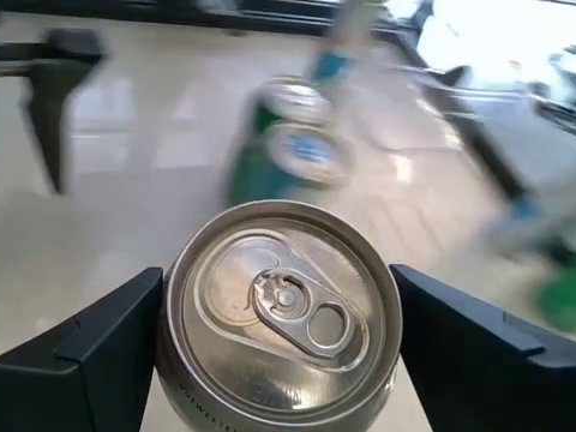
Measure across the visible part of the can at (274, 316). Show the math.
Physical size ≈ 5.6 cm
Edge pixels: (161, 316), (401, 316)
Size in the image = 401 − 161 = 240 px
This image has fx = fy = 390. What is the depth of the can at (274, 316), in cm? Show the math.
Depth = focal length × physical size ÷ size in the image = 390 × 5.6 ÷ 240 = 9.1 cm
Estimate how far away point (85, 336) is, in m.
0.067
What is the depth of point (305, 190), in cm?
23.9
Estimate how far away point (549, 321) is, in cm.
38.6
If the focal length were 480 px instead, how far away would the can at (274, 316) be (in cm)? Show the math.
Depth = focal length × physical size ÷ size in the image = 480 × 5.6 ÷ 240 = 11.2 cm
